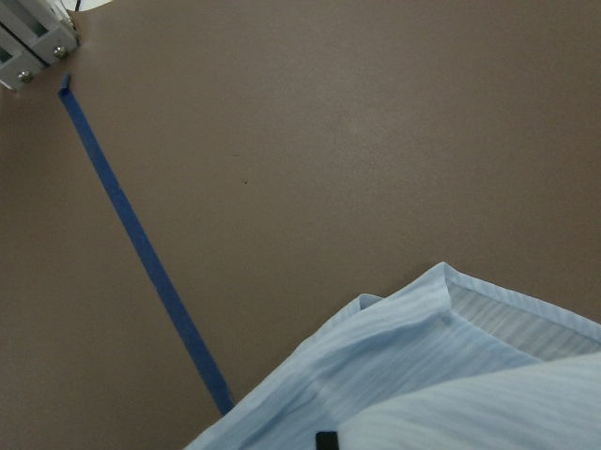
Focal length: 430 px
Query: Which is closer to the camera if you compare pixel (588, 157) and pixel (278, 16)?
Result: pixel (588, 157)
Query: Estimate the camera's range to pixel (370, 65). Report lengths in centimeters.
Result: 28.1
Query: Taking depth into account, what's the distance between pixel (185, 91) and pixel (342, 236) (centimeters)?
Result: 16.0
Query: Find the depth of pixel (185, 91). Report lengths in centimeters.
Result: 30.8
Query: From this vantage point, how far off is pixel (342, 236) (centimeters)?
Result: 24.3
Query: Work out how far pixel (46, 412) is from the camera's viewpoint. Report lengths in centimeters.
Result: 24.4
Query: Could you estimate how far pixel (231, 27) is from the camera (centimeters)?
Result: 32.1
